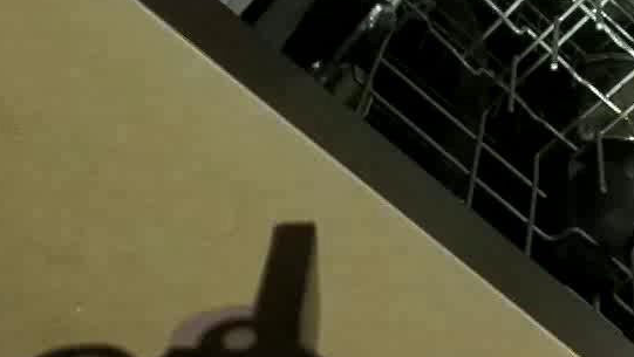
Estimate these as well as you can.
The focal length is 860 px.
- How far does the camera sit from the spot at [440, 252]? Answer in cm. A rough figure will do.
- Approximately 37 cm.
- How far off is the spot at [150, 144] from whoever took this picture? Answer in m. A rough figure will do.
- That's 0.38 m.
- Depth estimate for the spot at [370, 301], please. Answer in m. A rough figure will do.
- Estimated at 0.40 m.
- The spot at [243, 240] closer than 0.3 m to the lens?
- Nope
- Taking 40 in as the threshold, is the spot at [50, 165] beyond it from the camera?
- Nope
